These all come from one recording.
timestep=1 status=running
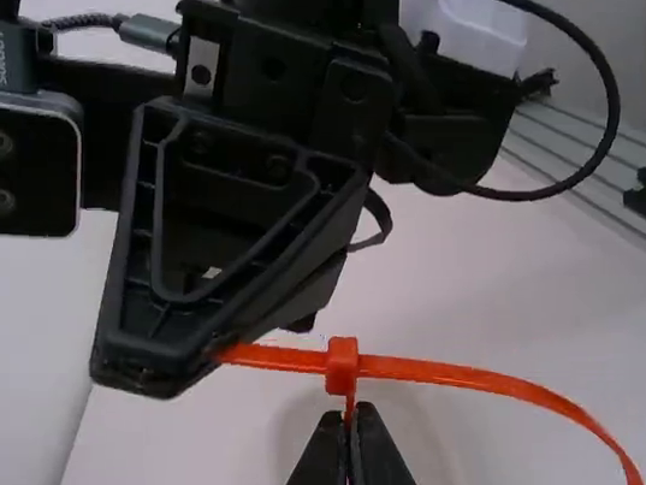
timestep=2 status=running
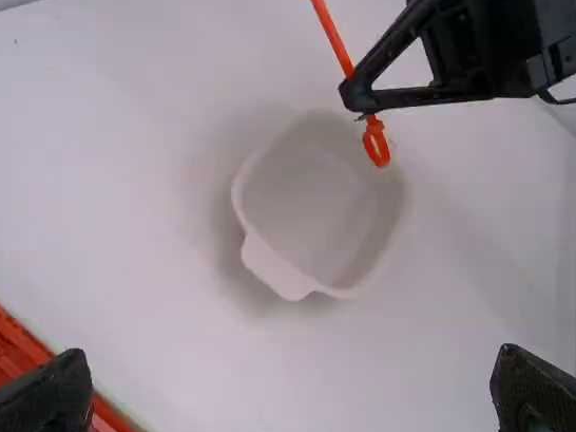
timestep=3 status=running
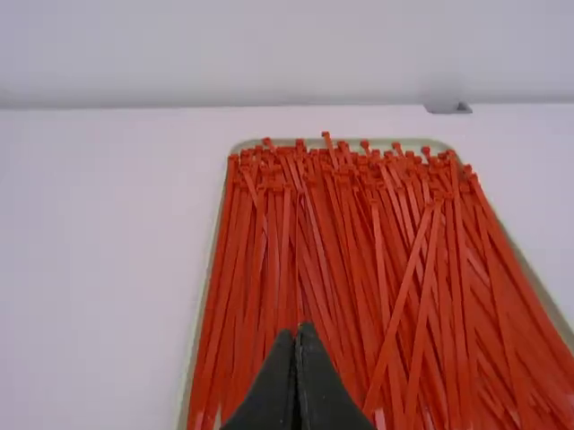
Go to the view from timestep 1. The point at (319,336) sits 54.6 centimetres from the camera.
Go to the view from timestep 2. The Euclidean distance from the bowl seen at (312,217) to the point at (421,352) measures 15.8 centimetres.
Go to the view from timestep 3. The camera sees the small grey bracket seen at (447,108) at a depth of 54.4 centimetres.
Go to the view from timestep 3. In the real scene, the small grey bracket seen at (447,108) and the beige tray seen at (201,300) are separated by 48.0 centimetres, point to point.
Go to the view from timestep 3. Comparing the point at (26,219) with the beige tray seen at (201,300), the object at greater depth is the point at (26,219).
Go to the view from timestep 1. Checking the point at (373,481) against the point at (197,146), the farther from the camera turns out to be the point at (197,146).
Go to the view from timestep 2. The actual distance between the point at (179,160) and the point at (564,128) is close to 79.5 centimetres.
